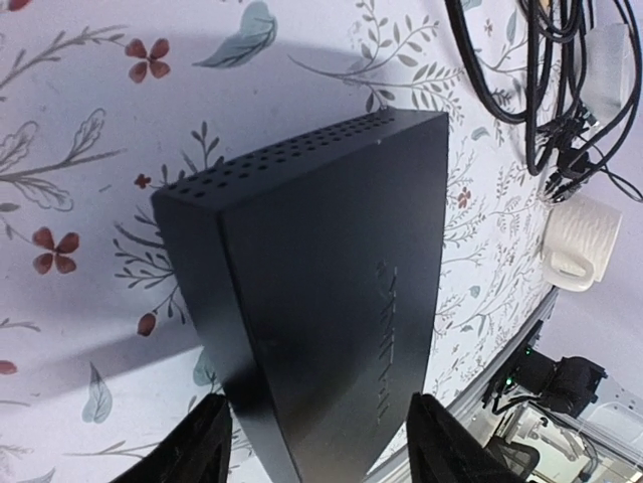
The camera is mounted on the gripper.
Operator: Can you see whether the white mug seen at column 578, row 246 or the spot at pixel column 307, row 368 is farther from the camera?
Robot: the white mug seen at column 578, row 246
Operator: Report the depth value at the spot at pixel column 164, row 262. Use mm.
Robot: 92 millimeters
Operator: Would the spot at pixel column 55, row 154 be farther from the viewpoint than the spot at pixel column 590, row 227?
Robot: no
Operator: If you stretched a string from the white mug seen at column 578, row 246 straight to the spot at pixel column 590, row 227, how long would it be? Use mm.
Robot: 25 millimeters
